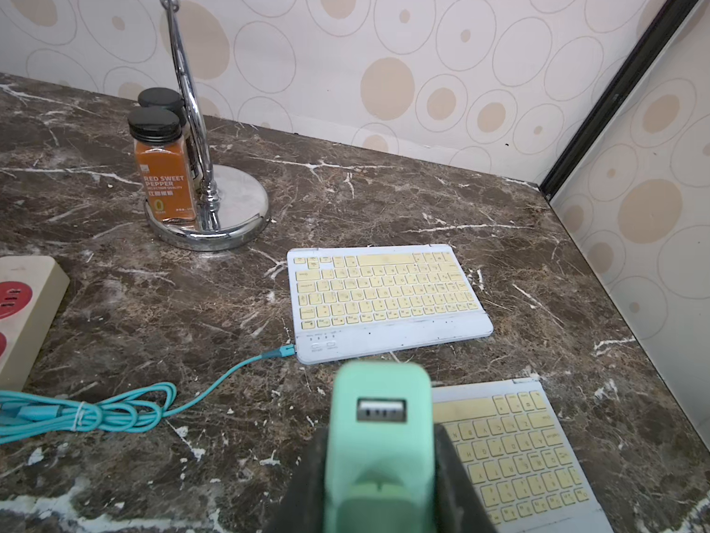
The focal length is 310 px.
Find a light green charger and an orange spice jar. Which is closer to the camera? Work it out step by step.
Light green charger: pixel (379, 449), depth: about 7.3 cm
Orange spice jar: pixel (156, 131), depth: about 29.2 cm
Compare the depths: 7.3 < 29.2
Answer: light green charger
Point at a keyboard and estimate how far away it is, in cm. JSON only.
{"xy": [377, 300], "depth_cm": 38.4}
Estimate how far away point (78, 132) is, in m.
0.453
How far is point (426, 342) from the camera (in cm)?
36.1
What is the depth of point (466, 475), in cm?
7.3
